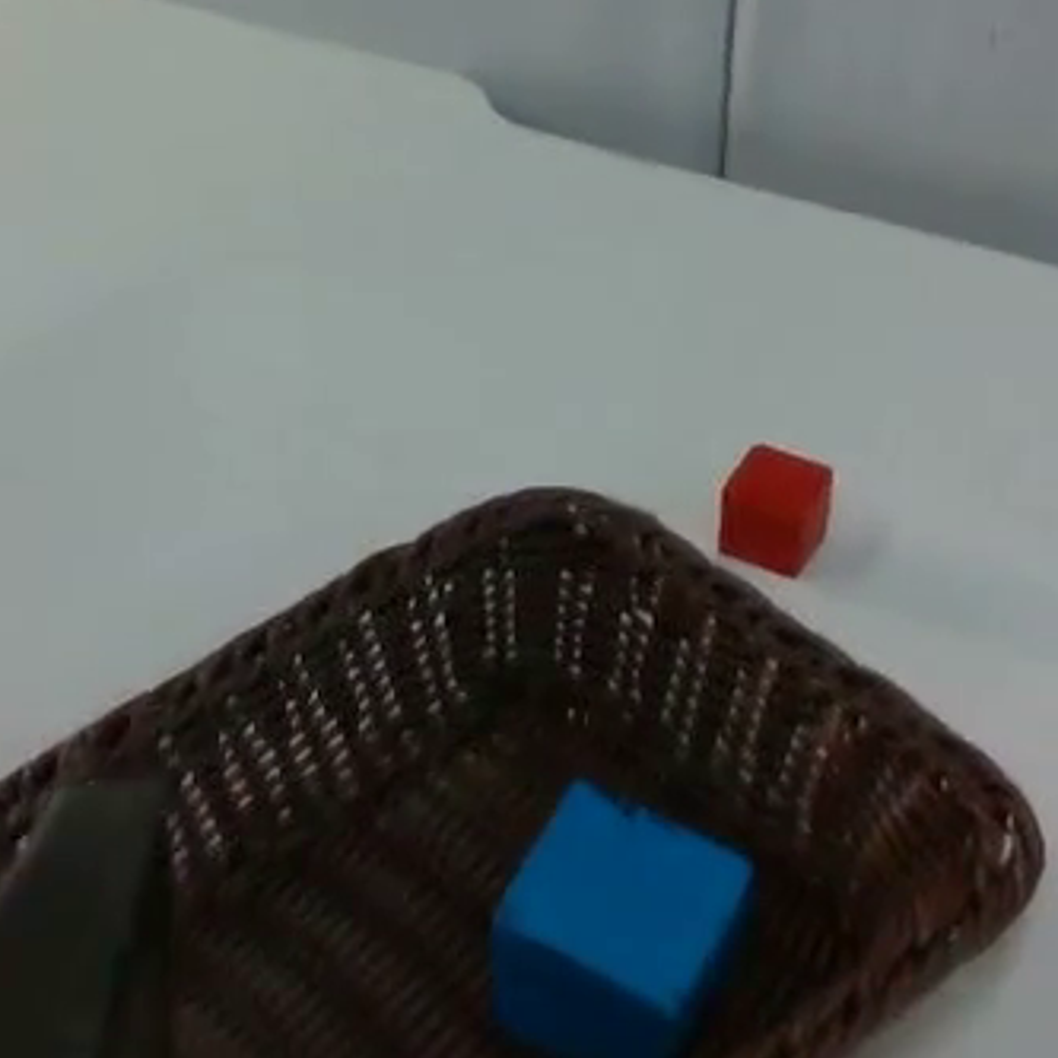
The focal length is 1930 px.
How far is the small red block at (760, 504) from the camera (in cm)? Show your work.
True size ≈ 3.6 cm
Edges: (722, 492), (824, 526)
Apparent size = sqrt((824 - 722)^2 + (526 - 492)^2) = 108 px
Depth = focal length * true size / apparent size = 1930 * 3.6 / 108 = 64.3 cm
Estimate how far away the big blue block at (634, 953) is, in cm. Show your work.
True size ≈ 5.4 cm
Edges: (503, 896), (710, 986)
Apparent size = sqrt((710 - 503)^2 + (986 - 896)^2) = 226 px
Depth = focal length * true size / apparent size = 1930 * 5.4 / 226 = 46.1 cm
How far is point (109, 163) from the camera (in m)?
0.919
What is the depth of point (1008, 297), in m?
0.775
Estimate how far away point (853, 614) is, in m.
0.647
